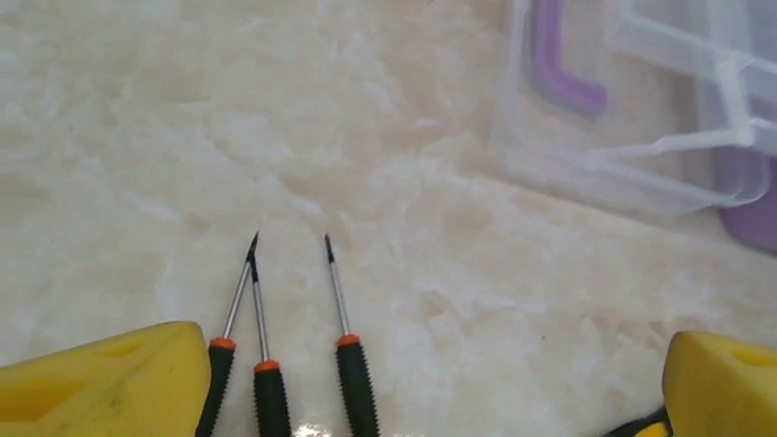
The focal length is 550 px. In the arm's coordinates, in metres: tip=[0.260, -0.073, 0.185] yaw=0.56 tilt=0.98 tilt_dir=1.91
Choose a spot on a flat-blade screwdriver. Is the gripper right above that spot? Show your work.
Flat-blade screwdriver: at (351, 356)
Where the gripper would land: (315, 410)
Offset right in the picture ≈ 0.013 m
Offset up in the picture ≈ 0.023 m
Picture right, in the arm's axes = (cos(yaw), sin(yaw)) = (cos(0.56), sin(0.56)) = (0.847, 0.531)
Picture up, in the arm's axes = (-sin(yaw), cos(yaw)) = (-0.531, 0.847)
Move = offset right · picture right + offset up · picture up = 0.013 · (0.847, 0.531) + 0.023 · (-0.531, 0.847) = (-0.001, 0.026) m
Goal = tip + move = (0.260, -0.073) + (-0.001, 0.026) = (0.259, -0.047) m
Distance to move = √((-0.001)² + 0.026²) = 0.026 m
Lined up (within 0.02 m)? 0.026 ≥ 0.02, so no
